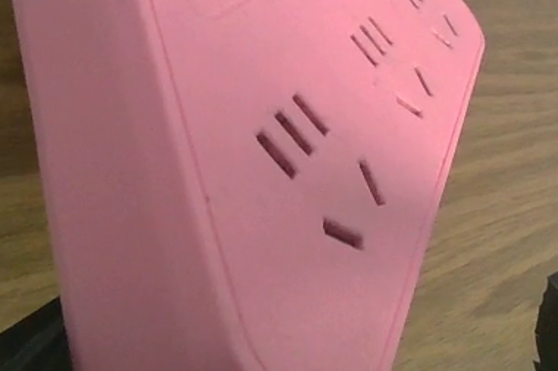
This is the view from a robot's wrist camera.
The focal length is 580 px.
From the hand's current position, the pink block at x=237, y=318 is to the left.
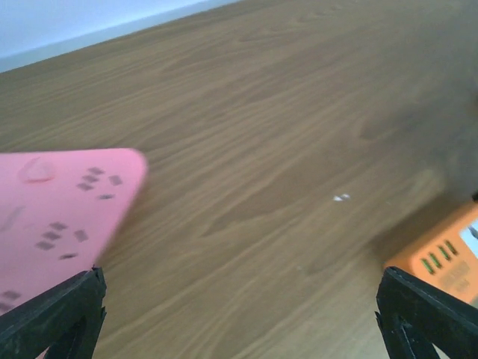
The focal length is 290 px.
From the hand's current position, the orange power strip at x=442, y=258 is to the right.
